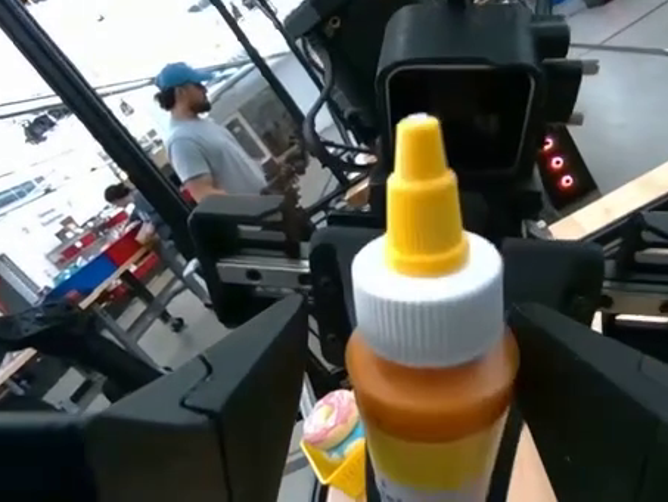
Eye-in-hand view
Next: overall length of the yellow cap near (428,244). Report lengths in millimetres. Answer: 27 mm
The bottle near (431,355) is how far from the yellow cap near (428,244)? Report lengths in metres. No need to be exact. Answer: 0.02 m
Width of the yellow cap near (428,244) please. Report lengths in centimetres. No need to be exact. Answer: 1 cm
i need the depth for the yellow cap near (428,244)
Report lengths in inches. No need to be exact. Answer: 3 in
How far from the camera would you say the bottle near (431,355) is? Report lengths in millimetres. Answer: 83 mm
